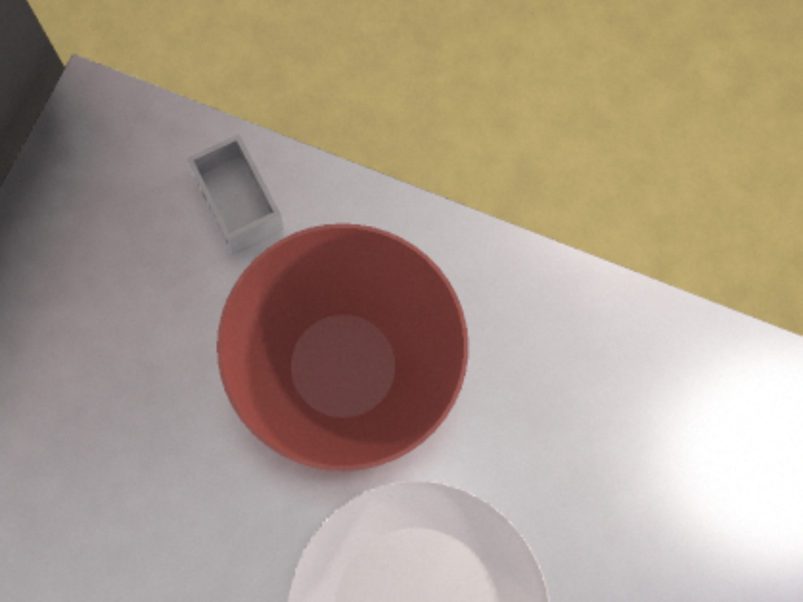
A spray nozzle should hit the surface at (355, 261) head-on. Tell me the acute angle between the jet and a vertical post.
63 deg.
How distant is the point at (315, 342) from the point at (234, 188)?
21.1 cm.
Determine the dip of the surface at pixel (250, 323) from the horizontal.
63 deg.
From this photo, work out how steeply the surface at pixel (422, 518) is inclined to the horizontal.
22 deg.
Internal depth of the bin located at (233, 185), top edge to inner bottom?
4.9 cm.
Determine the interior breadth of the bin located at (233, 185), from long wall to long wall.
5.6 cm.
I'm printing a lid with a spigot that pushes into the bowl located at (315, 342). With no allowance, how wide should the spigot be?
24.8 cm.
